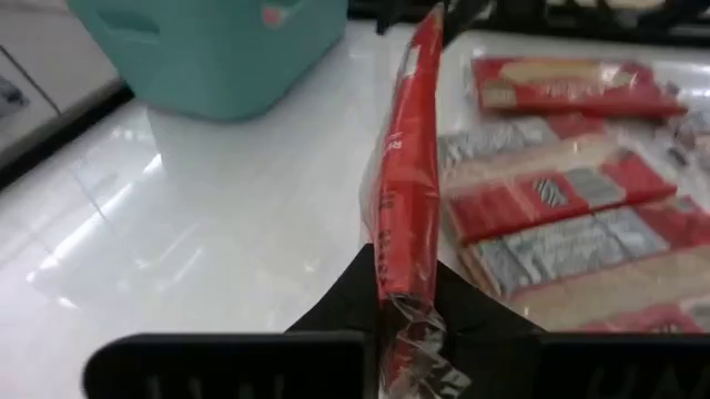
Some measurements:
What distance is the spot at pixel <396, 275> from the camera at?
Approx. 7.2 centimeters.

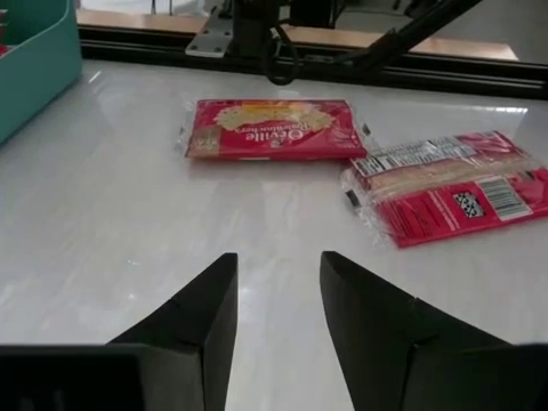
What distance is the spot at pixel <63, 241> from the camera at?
Approx. 26.3 centimeters.

